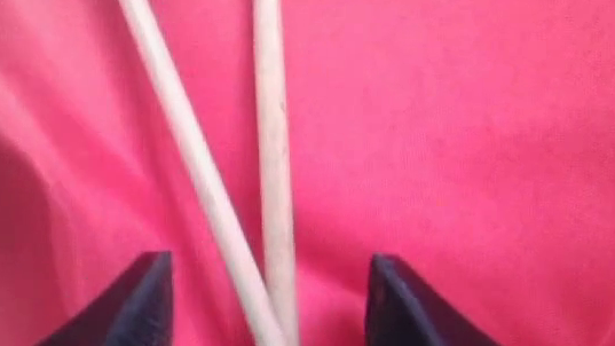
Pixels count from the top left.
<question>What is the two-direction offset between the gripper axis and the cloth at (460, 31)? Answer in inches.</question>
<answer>right by 1.7 inches, up by 2.0 inches</answer>
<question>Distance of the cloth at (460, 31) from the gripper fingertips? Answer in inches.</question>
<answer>2.9 inches</answer>
